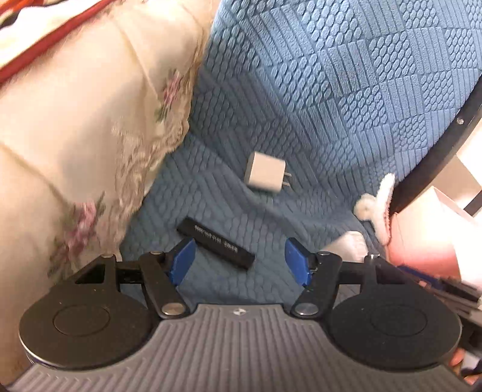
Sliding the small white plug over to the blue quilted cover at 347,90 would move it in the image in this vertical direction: up.
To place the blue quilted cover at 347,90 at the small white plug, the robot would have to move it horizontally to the left in the image.
